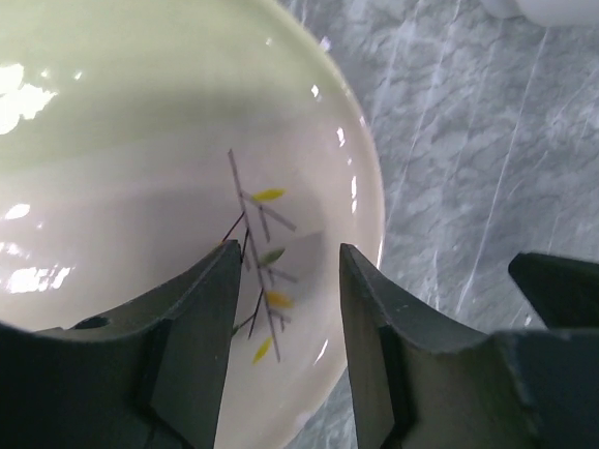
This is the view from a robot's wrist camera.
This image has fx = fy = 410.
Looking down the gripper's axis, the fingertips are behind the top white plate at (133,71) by 36 mm.
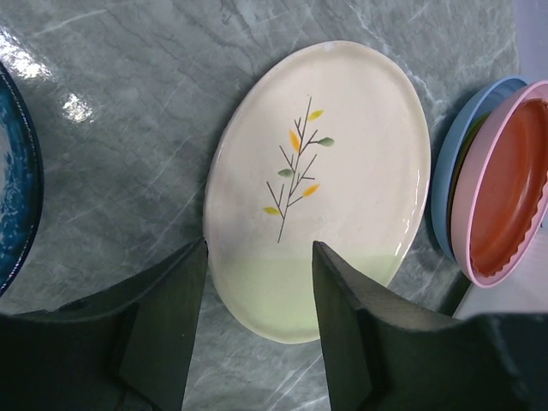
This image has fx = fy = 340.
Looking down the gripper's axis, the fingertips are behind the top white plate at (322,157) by 87 mm.
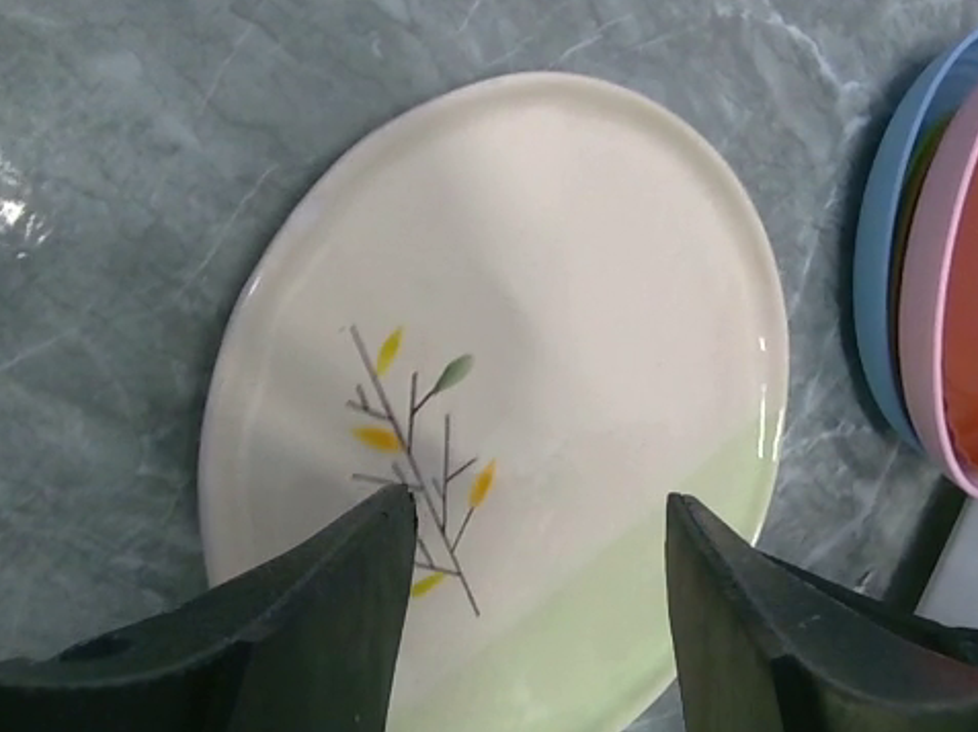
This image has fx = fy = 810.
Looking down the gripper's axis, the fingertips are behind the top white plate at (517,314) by 85 mm.
